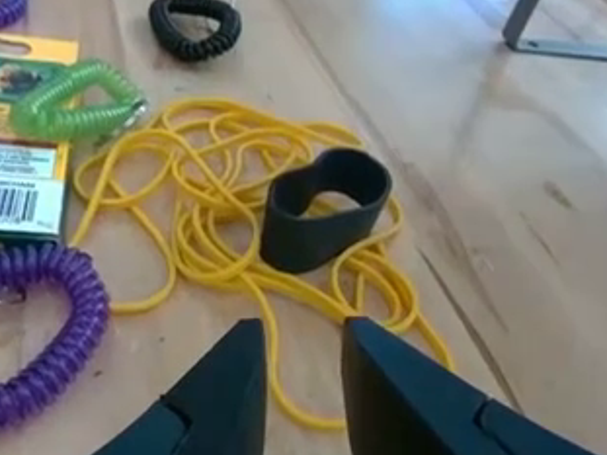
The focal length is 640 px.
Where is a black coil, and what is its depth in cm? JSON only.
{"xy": [188, 4], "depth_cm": 31.0}
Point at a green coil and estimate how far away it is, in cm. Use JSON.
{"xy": [40, 120], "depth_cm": 20.3}
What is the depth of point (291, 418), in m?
0.162
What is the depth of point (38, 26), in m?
0.284
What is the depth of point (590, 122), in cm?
33.2
